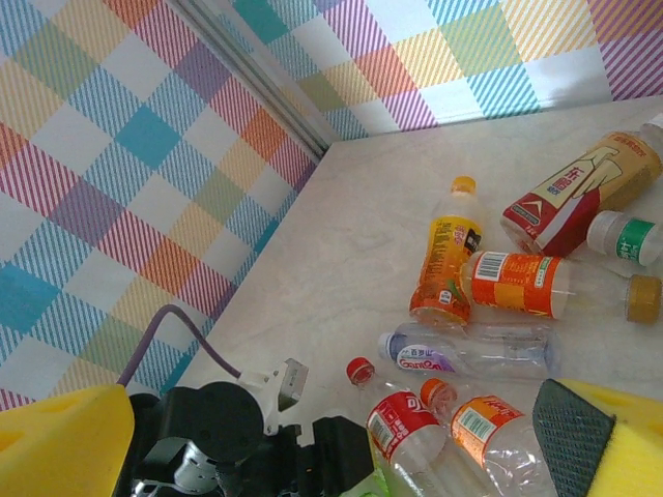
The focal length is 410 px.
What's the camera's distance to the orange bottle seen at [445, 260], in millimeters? About 452 mm from the camera.
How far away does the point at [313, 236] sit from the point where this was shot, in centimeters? Estimated at 75.8 cm.
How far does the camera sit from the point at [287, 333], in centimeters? The depth is 64.3 cm.
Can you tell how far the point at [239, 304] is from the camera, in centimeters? Approximately 78.2 cm.
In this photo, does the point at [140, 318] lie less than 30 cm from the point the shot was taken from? No
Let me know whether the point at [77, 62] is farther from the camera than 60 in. No
